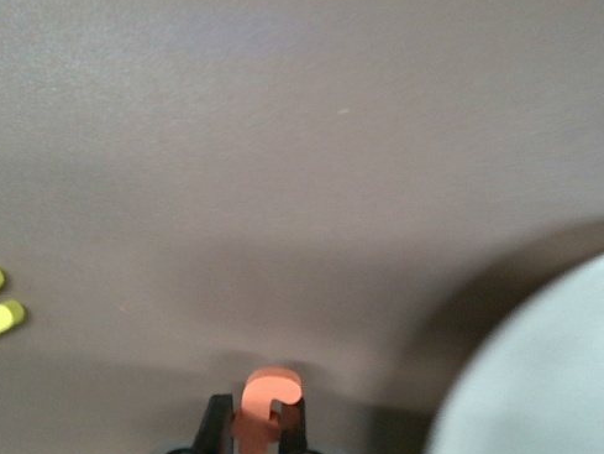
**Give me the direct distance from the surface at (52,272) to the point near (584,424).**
Estimated: 20.1 cm.

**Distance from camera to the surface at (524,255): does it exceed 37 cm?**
No.

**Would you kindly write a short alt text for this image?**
A gripper holds a small orange piece over a plain greyish-brown surface, beside a pale rounded object.

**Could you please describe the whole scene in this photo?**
The photo shows a mostly bare, greyish-brown surface seen from above. Dark gripper jaws at the bottom edge hold a small orange piece with a curved top, and part of a pale, rounded object fills the lower right corner. Bits of something yellow peek in at the left edge.

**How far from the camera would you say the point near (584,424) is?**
About 17.2 cm from the camera.

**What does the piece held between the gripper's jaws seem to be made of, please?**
It seems to be made of foam or plastic.

